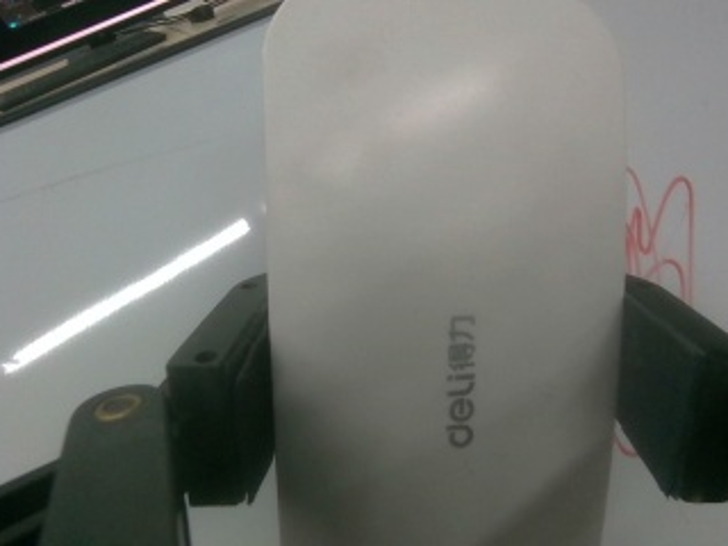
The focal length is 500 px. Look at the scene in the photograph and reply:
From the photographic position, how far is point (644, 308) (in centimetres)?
7.8

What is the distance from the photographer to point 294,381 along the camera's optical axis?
0.270ft

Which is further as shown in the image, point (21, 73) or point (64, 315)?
point (21, 73)

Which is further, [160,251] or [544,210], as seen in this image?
[160,251]

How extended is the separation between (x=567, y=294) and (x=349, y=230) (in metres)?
0.04

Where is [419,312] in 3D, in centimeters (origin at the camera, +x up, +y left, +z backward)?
(-0.6, -0.9, -7.9)

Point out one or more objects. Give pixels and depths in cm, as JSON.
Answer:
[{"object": "white eraser", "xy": [447, 274], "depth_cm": 7.8}]

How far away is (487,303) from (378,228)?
0.071 feet

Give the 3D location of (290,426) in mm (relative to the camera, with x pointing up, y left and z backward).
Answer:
(-26, 12, -84)

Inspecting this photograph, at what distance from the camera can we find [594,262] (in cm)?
8.2

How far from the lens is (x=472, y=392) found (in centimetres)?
8.1

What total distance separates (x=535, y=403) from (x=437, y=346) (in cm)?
2.0

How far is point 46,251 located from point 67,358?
30 mm

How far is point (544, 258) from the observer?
0.261 ft

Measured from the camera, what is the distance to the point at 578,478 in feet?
0.28

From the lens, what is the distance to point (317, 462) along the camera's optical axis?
8.4cm

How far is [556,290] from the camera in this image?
0.264 feet

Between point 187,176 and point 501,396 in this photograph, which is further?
point 187,176
